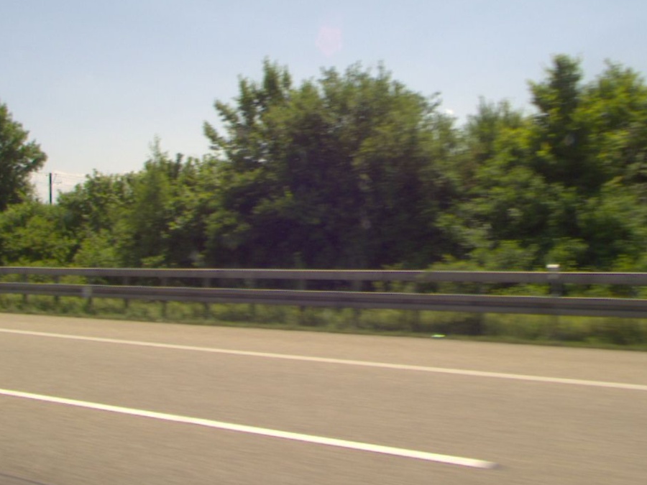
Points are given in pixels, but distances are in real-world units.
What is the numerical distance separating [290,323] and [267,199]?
561 centimetres

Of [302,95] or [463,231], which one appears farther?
[302,95]

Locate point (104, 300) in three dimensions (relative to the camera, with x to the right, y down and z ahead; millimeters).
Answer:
(-5668, 1442, 18072)

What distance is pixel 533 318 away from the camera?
44.7 ft

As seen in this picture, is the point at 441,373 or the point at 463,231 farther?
the point at 463,231

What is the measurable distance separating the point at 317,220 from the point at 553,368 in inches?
349

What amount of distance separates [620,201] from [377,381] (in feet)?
34.9

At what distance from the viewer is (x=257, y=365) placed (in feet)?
32.7

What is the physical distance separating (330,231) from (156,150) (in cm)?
784

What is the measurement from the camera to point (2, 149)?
29643 mm

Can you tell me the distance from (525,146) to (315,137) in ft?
18.3

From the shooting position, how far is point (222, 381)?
858 cm

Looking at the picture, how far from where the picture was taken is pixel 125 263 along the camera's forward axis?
865 inches

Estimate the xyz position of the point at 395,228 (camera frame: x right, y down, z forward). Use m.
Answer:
(1.83, -0.35, 18.01)

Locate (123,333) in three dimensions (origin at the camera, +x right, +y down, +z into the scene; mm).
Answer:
(-4078, 1770, 14263)

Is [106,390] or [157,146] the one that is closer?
[106,390]

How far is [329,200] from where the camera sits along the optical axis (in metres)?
18.6

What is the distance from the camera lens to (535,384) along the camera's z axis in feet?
27.8

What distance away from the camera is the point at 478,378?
29.3 ft

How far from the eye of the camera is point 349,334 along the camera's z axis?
1385cm

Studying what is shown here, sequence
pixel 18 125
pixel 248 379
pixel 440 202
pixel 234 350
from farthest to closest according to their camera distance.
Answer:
pixel 18 125, pixel 440 202, pixel 234 350, pixel 248 379

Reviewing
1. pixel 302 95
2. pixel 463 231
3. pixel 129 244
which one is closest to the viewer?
pixel 463 231

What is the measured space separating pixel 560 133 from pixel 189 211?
1124cm
